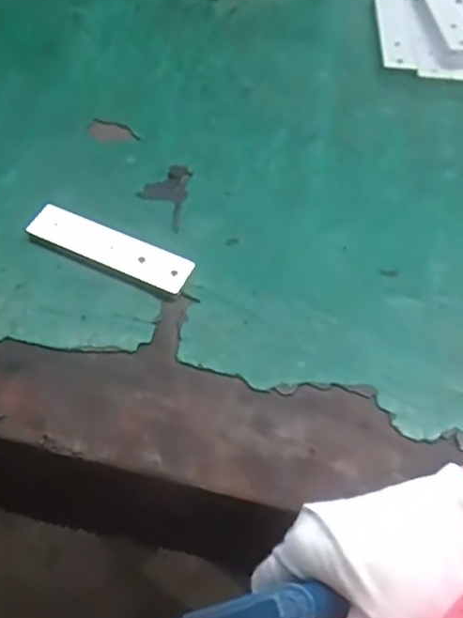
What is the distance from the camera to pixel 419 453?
495 millimetres

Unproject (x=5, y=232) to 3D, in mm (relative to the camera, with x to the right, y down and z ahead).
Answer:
(-210, -71, 585)

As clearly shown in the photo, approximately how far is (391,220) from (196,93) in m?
0.255

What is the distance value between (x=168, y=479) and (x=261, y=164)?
0.341 m

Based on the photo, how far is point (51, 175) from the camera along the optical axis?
631 millimetres

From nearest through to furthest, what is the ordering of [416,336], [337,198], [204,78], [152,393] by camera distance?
[152,393], [416,336], [337,198], [204,78]

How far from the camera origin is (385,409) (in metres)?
0.520

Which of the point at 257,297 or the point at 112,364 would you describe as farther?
the point at 257,297

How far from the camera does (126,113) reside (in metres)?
0.680

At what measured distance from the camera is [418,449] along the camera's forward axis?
496 millimetres

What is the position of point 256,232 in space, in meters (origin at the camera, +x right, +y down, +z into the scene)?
(0.023, -0.072, 0.608)

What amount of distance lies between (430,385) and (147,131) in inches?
14.72

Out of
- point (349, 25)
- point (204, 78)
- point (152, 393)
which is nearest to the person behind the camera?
point (152, 393)

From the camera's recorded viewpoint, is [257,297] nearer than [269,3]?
Yes

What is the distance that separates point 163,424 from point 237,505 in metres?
0.082

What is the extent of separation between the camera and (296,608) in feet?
0.877

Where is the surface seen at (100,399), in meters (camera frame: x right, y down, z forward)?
(-0.104, 0.072, 0.498)

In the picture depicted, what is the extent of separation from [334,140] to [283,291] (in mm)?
205

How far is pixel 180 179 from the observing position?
0.635 m

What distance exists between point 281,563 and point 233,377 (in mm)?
228

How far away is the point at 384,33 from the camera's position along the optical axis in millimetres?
796

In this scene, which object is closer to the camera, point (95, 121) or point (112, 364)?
point (112, 364)

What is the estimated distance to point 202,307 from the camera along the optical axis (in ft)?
1.826
